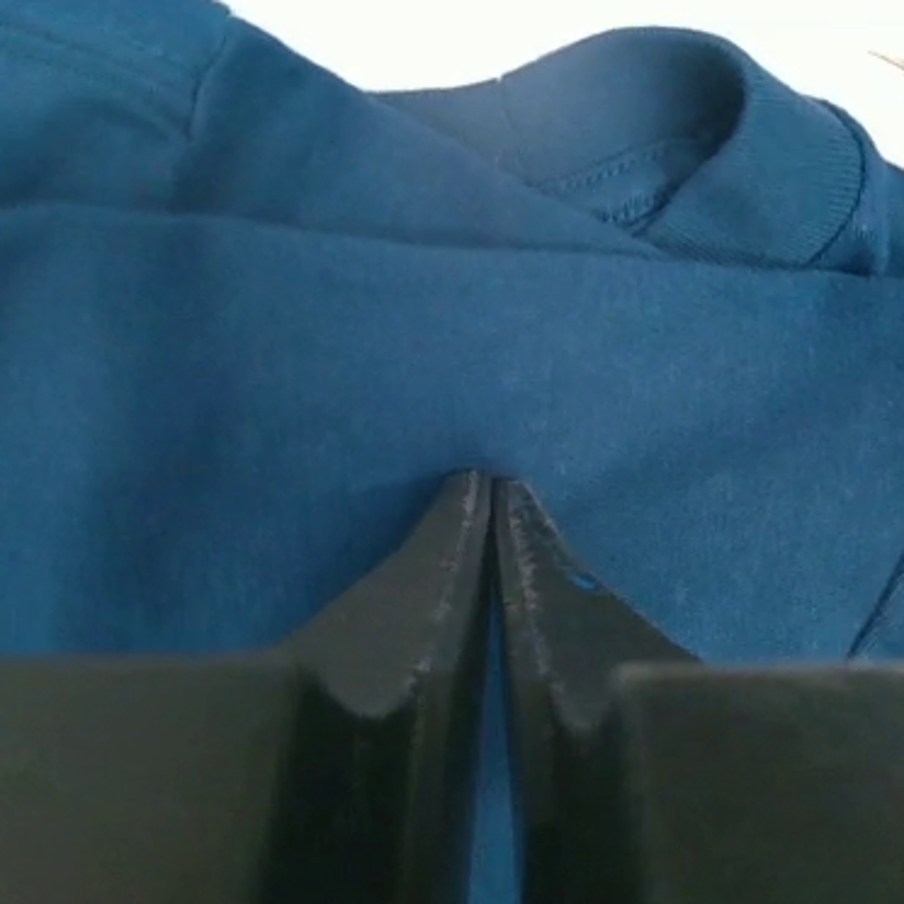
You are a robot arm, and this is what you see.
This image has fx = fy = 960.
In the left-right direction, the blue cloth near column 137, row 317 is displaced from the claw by 48 mm left.
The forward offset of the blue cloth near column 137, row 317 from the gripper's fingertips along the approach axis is 9 mm.
